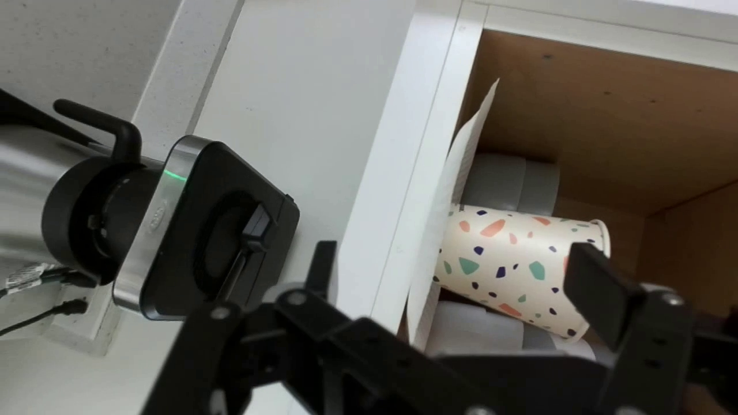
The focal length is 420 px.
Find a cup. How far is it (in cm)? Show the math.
Location: (503, 255)
Opposite edges: (506, 313), (534, 215)
Span in pixels = sqrt((534 - 506)^2 + (313 - 215)^2) = 102 px
Physical span ≈ 6.8 cm
Depth = focal length * physical span / span in pixels = 420 * 6.8 / 102 = 28.0 cm
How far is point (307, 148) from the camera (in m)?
0.674
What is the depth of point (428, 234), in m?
0.262
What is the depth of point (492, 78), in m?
0.337
